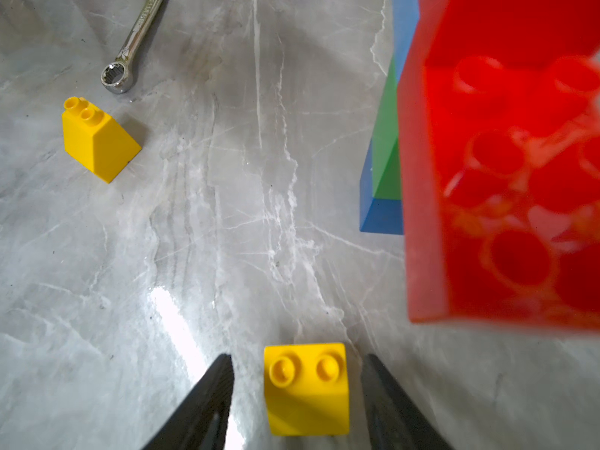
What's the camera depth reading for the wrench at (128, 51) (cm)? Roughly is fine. It's roughly 20 cm from the lens.
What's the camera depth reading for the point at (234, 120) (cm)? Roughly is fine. It's roughly 18 cm from the lens.
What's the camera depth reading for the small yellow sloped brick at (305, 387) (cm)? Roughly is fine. It's roughly 9 cm from the lens.
